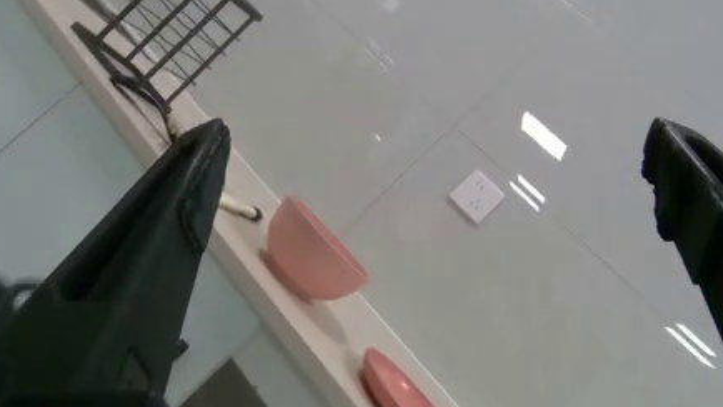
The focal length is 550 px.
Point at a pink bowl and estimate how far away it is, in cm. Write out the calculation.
Location: (314, 266)
Edge pixels: (270, 220), (344, 294)
Size in pixels = sqrt((344 - 270)^2 + (294 - 220)^2) = 105 px
Real size: about 12.6 cm
Depth = focal length * real size / size in pixels = 550 * 12.6 / 105 = 66.0 cm
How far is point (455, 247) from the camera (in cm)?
111.8
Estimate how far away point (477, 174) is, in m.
1.158
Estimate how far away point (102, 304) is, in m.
0.073
